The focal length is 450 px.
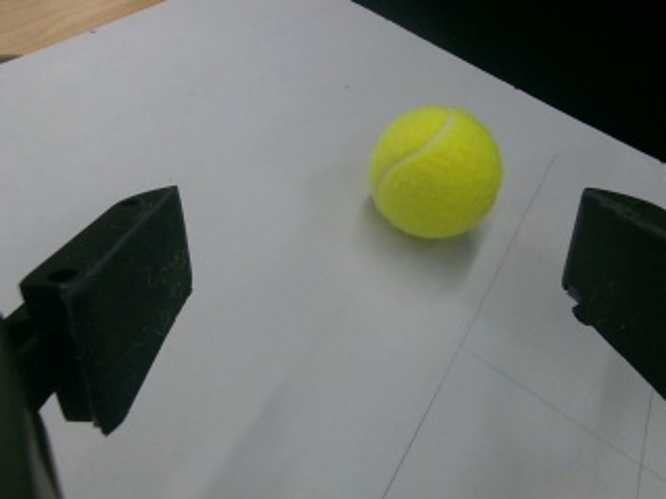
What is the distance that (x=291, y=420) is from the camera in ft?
0.587

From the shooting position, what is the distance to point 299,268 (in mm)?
224

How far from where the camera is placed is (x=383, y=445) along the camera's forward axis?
180 mm

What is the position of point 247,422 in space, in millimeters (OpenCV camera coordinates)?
(-33, 67, 176)

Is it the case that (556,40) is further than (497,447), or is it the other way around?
(556,40)

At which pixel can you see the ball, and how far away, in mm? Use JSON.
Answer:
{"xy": [439, 172], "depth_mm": 202}

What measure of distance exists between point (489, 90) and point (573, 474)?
286mm

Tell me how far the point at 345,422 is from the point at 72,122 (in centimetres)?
21.4

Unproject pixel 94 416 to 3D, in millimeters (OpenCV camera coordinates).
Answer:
(-39, 27, 74)

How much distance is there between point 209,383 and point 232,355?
0.014 m

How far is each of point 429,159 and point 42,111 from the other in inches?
8.27

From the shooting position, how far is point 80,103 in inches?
10.25

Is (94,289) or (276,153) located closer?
(94,289)

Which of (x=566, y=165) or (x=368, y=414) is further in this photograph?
(x=566, y=165)

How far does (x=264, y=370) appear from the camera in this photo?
189mm

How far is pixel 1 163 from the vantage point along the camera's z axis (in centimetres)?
22.5

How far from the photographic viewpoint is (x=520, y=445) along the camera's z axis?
0.190 metres

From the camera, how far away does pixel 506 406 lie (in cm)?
20.0
